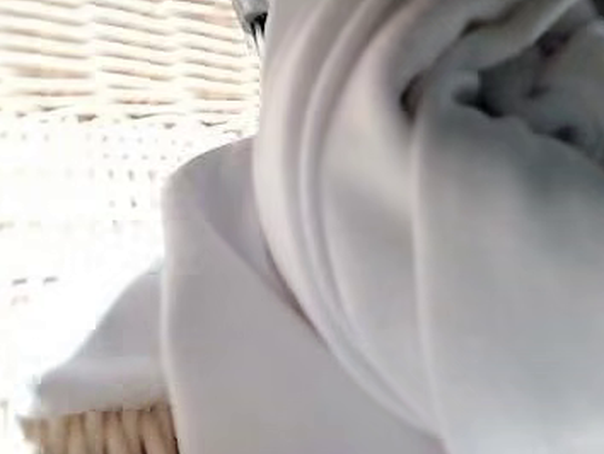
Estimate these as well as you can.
How far is pixel (545, 396) from where the picture was taken? Give it in cm.

About 7.3 centimeters from the camera.

Pixel (87, 67) or pixel (290, 46), which one's closer?

Pretty sure it's pixel (290, 46).

I want the one farther from the camera, pixel (77, 451) or pixel (521, 294).

Pixel (77, 451), by depth.

So how far away from us is pixel (538, 352) in this picture? Give it in cm.

It's 7.3 centimeters away.

What's the distance between pixel (538, 352) and pixel (545, 396)? Give it in cm.

My estimate is 0.6 centimeters.

distance camera pixel (290, 41)
Give it in cm.

That's 9.1 centimeters.

